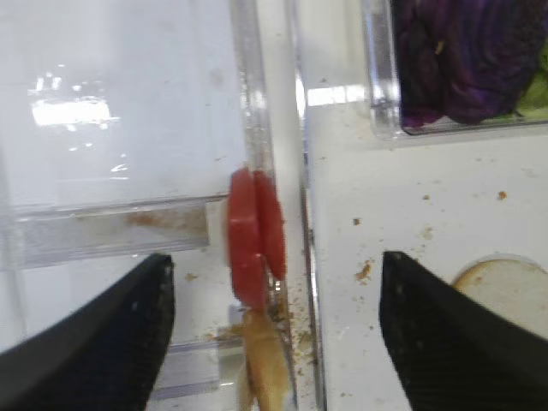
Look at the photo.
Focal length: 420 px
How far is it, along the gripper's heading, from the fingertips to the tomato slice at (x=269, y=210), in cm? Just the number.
9.4

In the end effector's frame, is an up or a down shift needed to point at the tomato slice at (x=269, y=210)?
down

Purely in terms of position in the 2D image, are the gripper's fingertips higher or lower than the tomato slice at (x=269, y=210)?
lower

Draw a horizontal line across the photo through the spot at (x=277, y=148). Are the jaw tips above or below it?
below

